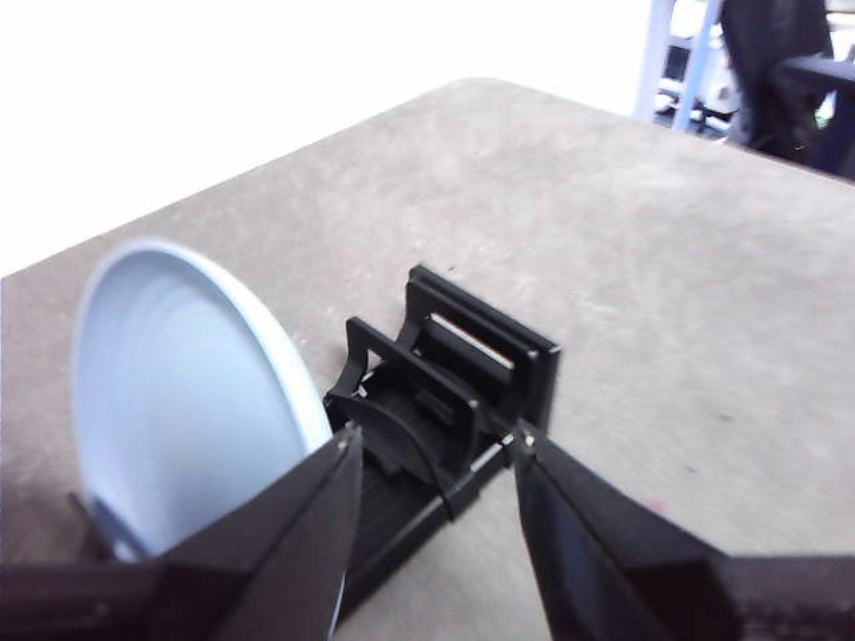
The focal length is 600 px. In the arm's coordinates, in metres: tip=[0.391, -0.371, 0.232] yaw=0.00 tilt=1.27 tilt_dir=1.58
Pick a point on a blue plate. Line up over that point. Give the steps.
Blue plate: pixel (175, 402)
Where the gripper would land: below the image
Offset right in the image ≈ -0.122 m
Offset up in the image ≈ 0.108 m
Image right, in the arm's axes = (cos(yaw), sin(yaw)) = (cos(0.00), sin(0.00)) = (1.000, 0.000)
Image up, in the arm's axes = (-sin(yaw), cos(yaw)) = (0.000, 1.000)
Move = offset right × image right + offset up × image up = -0.122 × (1.000, 0.000) + 0.108 × (0.000, 1.000) = (-0.122, 0.108) m
New position = tip + move = (0.391, -0.371) + (-0.122, 0.108) = (0.269, -0.263) m
Length of the move = √((-0.122)² + 0.108²) = 0.163 m
Lined up before moving (within 0.02 m)? 0.163 ≥ 0.02, so no
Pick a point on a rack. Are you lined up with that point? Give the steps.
Rack: pixel (468, 362)
Where the gripper would land: below the image
Offset right in the image ≈ 0.015 m
Offset up in the image ≈ 0.198 m
Image right, in the arm's axes = (cos(yaw), sin(yaw)) = (cos(0.00), sin(0.00)) = (1.000, 0.000)
Image up, in the arm's axes = (-sin(yaw), cos(yaw)) = (0.000, 1.000)
Move = offset right × image right + offset up × image up = 0.015 × (1.000, 0.000) + 0.198 × (0.000, 1.000) = (0.015, 0.198) m
New position = tip + move = (0.391, -0.371) + (0.015, 0.198) = (0.406, -0.173) m
Length of the move = √(0.015² + 0.198²) = 0.199 m
Lined up (within 0.02 m)? 0.199 ≥ 0.02, so no
